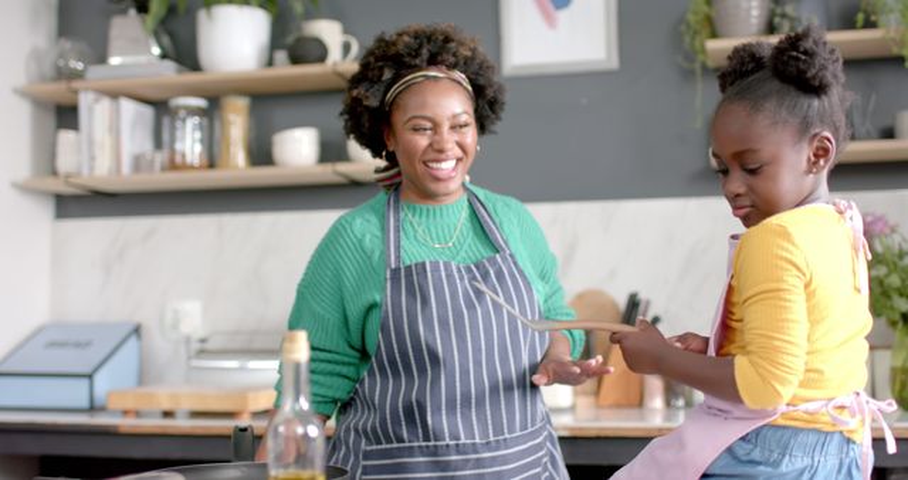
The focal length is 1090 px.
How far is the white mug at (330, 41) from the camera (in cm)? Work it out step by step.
Opposite edges: (314, 18), (350, 61)
Real size ≈ 17.5 cm
Size in the image = √((350 − 314)² + (61 − 18)²) = 56 px
Depth = focal length × real size ÷ size in the image = 1090 × 17.5 ÷ 56 = 340.6 cm
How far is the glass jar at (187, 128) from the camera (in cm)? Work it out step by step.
Opposite edges: (187, 96), (188, 169)
Real size ≈ 23.6 cm
Size in the image = √((188 − 187)² + (169 − 96)²) = 73 px
Depth = focal length × real size ÷ size in the image = 1090 × 23.6 ÷ 73 = 352.4 cm
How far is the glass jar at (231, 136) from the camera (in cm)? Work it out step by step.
Opposite edges: (234, 95), (233, 169)
Real size ≈ 23.9 cm
Size in the image = √((234 − 233)² + (169 − 95)²) = 74 px
Depth = focal length × real size ÷ size in the image = 1090 × 23.9 ÷ 74 = 352.0 cm
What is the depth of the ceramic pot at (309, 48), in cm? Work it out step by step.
Opposite edges: (286, 49), (327, 49)
Real size ≈ 12.6 cm
Size in the image = 327 − 286 = 41 px
Depth = focal length × real size ÷ size in the image = 1090 × 12.6 ÷ 41 = 335.0 cm
